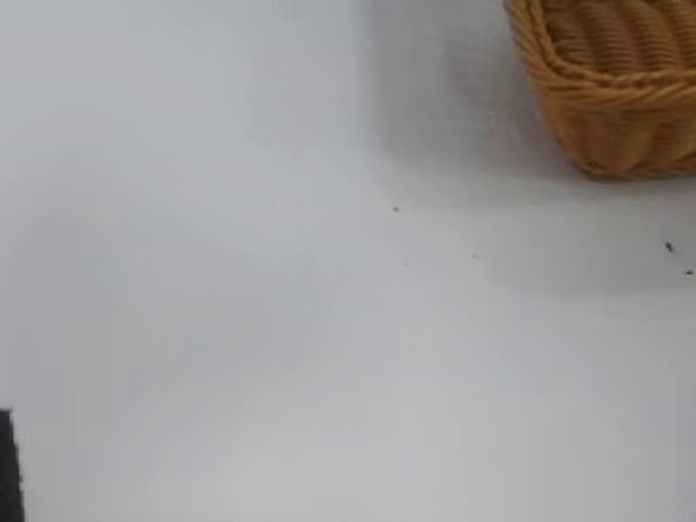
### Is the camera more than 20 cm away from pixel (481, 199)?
Yes

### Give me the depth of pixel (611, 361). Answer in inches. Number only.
15.1

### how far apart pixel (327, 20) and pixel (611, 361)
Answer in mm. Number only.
248

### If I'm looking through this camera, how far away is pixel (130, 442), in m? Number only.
0.371

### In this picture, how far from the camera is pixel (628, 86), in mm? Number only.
362

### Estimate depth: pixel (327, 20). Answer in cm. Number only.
52.6

